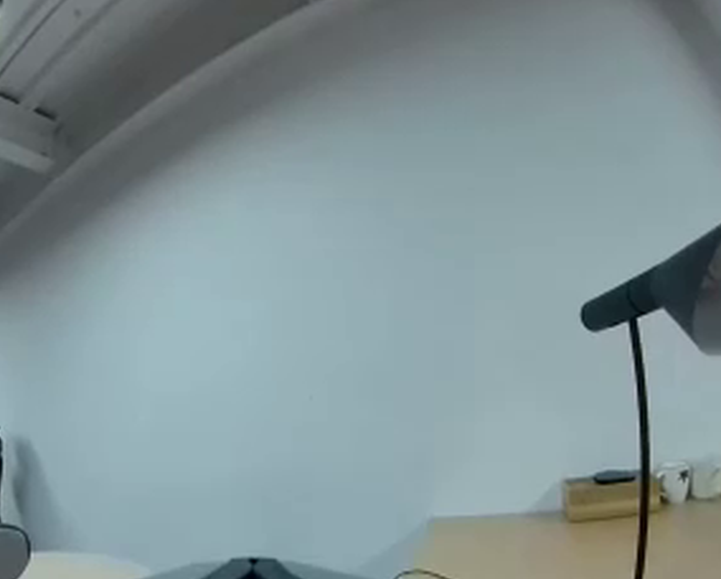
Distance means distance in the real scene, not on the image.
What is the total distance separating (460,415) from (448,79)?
1.040 metres

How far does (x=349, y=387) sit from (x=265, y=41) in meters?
1.402

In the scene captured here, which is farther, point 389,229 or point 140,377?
point 140,377

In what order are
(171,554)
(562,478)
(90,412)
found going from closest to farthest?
(562,478) → (171,554) → (90,412)

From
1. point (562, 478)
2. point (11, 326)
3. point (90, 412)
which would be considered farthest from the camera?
point (11, 326)

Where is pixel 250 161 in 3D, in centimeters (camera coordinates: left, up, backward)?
(40.1, 50.1, -143.2)

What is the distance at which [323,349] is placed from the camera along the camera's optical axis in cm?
119.7

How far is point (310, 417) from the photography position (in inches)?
45.72

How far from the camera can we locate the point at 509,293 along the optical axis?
3.526 feet

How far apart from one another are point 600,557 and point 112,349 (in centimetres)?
186.0

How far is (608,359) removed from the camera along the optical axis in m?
0.966

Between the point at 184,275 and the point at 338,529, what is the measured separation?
3.642ft

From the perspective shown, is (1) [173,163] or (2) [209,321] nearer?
(2) [209,321]

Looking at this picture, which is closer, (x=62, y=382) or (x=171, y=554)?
(x=171, y=554)

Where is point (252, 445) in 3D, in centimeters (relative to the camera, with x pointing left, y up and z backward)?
(35.8, -53.2, -119.9)

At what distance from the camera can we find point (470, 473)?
0.994 m

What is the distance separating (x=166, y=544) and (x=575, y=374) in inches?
63.41

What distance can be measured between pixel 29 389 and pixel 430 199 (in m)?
2.349

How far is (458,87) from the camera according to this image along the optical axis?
48.77 inches

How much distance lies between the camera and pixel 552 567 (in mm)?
618

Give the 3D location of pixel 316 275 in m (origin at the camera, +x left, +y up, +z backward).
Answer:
(0.142, 0.047, -1.258)

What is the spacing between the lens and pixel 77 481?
143.5cm

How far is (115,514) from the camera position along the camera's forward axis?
4.340ft
